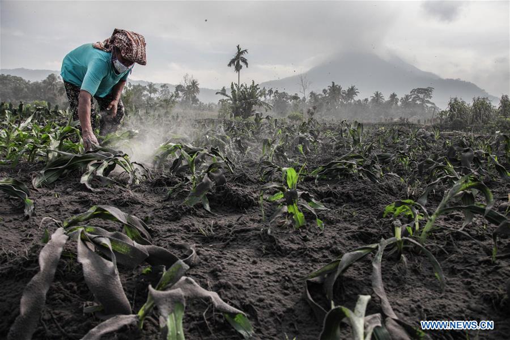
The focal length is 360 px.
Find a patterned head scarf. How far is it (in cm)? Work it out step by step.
Location: (125, 45)
Endpoints: (92, 43), (144, 50)
Size in pixels = √((144 − 92)² + (50 − 43)²) = 52 px
True size ≈ 33.5 cm
Distance from the camera = focal length × true size ÷ size in pixels = 360 × 33.5 ÷ 52 = 231.9 cm
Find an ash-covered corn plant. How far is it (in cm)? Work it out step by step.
Location: (91, 167)
Endpoints: (34, 177), (143, 166)
Size in pixels = √((143 − 34)² + (177 − 166)²) = 110 px
True size ≈ 56.3 cm
Distance from the camera = focal length × true size ÷ size in pixels = 360 × 56.3 ÷ 110 = 184.3 cm
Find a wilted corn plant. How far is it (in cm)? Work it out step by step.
Location: (450, 196)
Endpoints: (384, 216), (492, 196)
Size in pixels = √((492 − 384)² + (216 − 196)²) = 110 px
True size ≈ 37.6 cm
Distance from the camera = focal length × true size ÷ size in pixels = 360 × 37.6 ÷ 110 = 123.1 cm
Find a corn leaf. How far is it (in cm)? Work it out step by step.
Location: (102, 280)
Endpoints: (78, 233), (123, 314)
Size in pixels = √((123 − 78)² + (314 − 233)²) = 93 px
True size ≈ 23.9 cm
Distance from the camera = focal length × true size ÷ size in pixels = 360 × 23.9 ÷ 93 = 92.5 cm
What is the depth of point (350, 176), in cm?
205.2
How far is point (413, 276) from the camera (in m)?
1.111
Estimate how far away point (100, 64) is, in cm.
224.9
